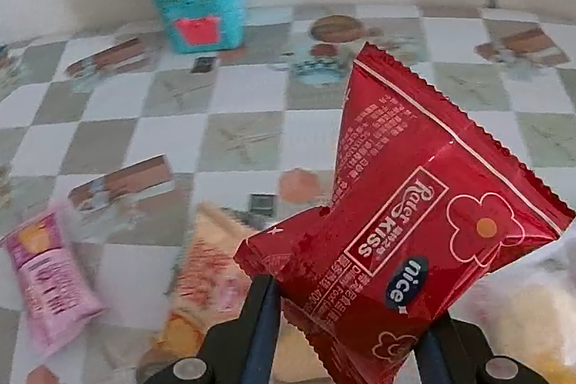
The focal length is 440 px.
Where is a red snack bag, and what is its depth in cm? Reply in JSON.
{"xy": [434, 204], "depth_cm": 9.9}
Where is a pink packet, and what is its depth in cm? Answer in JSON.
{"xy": [62, 301], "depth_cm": 23.5}
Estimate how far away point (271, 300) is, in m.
0.11
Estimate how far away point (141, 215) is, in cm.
30.5
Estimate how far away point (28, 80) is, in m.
0.40
